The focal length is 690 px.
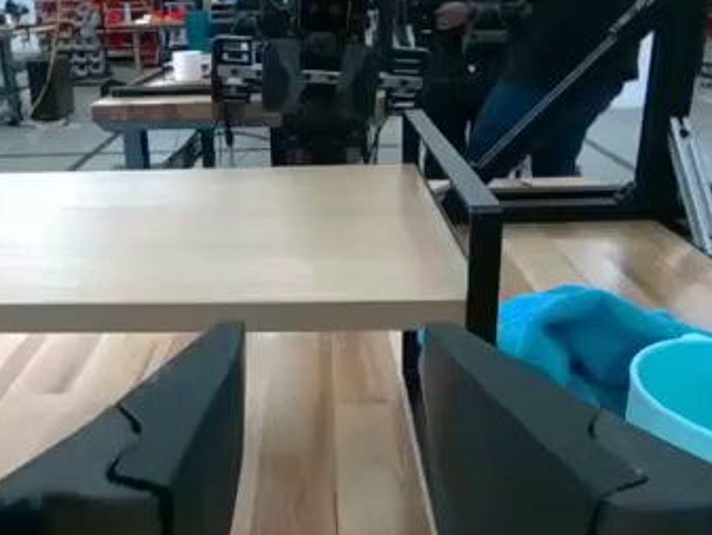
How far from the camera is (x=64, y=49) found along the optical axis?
4276 millimetres

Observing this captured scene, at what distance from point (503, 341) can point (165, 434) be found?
38.1 cm

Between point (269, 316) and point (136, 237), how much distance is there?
0.307 feet

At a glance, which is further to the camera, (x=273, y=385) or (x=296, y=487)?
(x=273, y=385)

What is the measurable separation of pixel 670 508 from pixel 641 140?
0.777 m

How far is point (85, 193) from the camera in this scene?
357 mm

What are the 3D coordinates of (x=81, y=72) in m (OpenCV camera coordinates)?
(-1.856, -1.313, 4.390)

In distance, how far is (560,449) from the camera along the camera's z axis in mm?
70

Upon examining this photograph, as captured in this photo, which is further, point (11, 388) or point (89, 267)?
point (11, 388)

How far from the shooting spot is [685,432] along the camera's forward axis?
0.889 ft

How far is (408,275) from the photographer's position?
256 mm

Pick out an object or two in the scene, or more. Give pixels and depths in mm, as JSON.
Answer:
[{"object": "shelf", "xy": [70, 246], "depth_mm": 283}, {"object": "table", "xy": [575, 256], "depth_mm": 677}]

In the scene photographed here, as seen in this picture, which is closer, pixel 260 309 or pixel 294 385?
pixel 260 309

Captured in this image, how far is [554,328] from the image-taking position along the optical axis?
422 mm

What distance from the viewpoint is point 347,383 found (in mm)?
453

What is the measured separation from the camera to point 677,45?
2.339ft

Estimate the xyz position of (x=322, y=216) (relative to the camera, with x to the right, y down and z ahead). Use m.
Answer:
(-0.017, -0.024, 0.319)

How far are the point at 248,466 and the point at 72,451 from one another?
32.1cm
